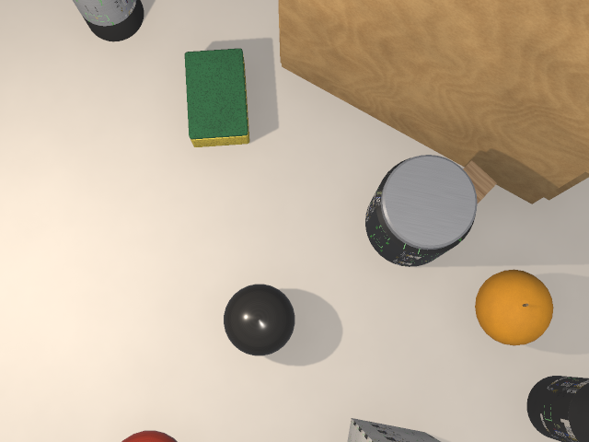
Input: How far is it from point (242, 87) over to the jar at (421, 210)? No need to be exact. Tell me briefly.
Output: ~0.23m
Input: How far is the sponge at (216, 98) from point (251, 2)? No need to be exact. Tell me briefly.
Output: approx 0.13m
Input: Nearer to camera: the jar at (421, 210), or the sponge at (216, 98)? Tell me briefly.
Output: Pretty sure it's the jar.
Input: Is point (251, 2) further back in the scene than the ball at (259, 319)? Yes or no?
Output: Yes.
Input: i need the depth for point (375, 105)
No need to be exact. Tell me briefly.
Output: It's 0.77m away.
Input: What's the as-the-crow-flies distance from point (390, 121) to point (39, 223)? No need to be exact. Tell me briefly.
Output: About 0.36m, straight-line.
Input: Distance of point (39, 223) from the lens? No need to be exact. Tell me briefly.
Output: 0.79m from the camera.
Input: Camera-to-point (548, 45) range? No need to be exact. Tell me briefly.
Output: It's 0.50m away.
